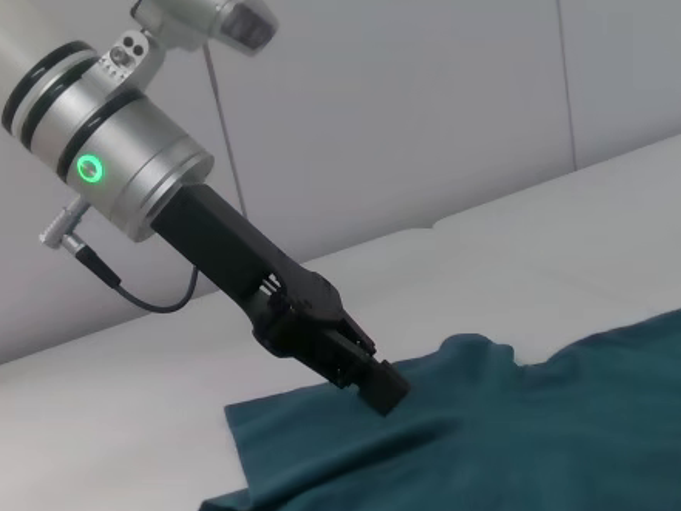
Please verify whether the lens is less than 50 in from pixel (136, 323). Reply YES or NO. YES
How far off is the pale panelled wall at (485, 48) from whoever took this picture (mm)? approx. 937 mm
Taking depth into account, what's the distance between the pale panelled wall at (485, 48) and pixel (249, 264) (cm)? approx. 52.1 cm
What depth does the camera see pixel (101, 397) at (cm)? approx. 71.3 cm
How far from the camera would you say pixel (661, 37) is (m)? approx. 1.022 m
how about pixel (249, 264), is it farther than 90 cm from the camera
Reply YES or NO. NO
